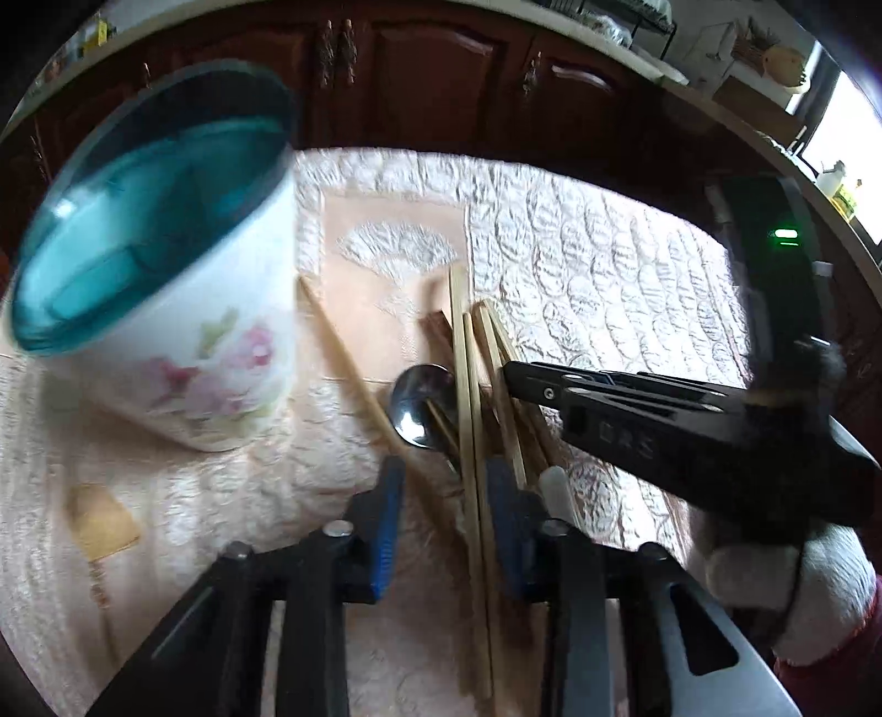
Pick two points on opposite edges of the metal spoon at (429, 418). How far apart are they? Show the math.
True size ≈ 3.4 cm
Edge pixels: (390, 420), (457, 417)
Apparent size = √((457 - 390)² + (420 - 417)²) = 67 px
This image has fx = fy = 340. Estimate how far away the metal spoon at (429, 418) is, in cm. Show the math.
Distance = focal length × true size / apparent size = 340 × 3.4 / 67 = 17.3 cm
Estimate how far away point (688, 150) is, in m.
0.514
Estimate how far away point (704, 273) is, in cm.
28.0
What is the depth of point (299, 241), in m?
0.194
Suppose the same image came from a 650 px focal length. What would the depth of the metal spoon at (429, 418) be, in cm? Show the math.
Distance = focal length × true size / apparent size = 650 × 3.4 / 67 = 33.0 cm
